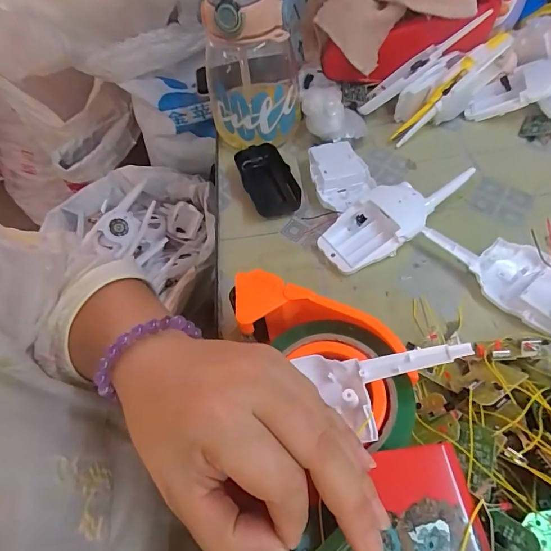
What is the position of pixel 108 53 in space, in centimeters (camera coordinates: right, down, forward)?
(-28.5, -37.9, 64.8)

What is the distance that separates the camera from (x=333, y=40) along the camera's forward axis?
0.470 metres

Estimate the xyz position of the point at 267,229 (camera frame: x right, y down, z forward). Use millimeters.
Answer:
(-9, -50, 407)

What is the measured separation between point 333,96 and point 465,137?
0.174 metres

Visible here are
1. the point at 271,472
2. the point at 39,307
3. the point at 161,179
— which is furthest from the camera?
the point at 161,179

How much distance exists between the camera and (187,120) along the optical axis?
0.675 metres

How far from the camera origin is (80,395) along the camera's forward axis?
0.961ft

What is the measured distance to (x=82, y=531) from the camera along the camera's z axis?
232mm

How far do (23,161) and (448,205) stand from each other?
146.9 centimetres

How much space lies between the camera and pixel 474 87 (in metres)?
0.473

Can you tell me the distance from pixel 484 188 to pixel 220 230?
0.291 m

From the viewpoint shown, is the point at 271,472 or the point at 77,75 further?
the point at 77,75

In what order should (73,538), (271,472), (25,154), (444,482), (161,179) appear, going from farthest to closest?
(25,154) → (161,179) → (73,538) → (444,482) → (271,472)

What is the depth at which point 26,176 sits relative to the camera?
54.46 inches

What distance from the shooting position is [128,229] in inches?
24.10

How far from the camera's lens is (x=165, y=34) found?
0.627 meters

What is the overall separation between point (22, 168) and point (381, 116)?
1369 millimetres

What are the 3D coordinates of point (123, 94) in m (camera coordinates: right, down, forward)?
(-0.376, -0.448, 0.937)

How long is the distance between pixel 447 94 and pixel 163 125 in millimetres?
485

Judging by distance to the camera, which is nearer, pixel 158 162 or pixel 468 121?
pixel 468 121

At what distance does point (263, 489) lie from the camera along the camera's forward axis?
0.140 metres

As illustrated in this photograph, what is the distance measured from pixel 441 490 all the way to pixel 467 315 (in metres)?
0.183

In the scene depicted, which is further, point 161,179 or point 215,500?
point 161,179
